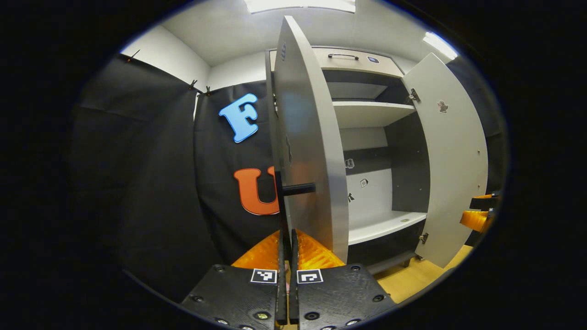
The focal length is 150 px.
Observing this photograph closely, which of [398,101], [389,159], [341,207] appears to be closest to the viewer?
[341,207]

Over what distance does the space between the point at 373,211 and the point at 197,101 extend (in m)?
0.90

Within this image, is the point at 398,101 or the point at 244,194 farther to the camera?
the point at 244,194

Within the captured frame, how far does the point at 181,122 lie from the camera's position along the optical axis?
40.8 centimetres

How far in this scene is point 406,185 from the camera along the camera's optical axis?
38.4 cm

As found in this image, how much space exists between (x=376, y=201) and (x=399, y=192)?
97mm

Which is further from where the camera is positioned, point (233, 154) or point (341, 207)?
point (233, 154)

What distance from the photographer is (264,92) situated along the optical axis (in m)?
0.55

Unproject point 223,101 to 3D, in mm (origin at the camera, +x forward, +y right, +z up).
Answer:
(523, -300, 319)

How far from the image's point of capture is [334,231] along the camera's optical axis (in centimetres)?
10.6

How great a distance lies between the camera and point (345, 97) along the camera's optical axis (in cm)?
42.5

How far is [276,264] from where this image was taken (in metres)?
0.07

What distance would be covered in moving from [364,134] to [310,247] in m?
0.47

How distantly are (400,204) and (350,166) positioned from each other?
26.8 cm

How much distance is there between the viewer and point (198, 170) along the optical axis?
48.4cm

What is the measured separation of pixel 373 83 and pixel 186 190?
0.73m

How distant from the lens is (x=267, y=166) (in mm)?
535

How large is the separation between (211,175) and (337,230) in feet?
1.70

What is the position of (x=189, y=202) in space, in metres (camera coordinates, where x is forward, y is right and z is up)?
(0.425, -0.376, -0.148)

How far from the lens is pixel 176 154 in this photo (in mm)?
394

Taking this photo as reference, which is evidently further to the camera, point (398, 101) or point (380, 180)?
point (380, 180)

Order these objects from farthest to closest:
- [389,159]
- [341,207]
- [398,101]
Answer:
1. [389,159]
2. [398,101]
3. [341,207]

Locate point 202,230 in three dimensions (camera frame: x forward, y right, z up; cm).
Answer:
(44.8, -35.4, -28.5)
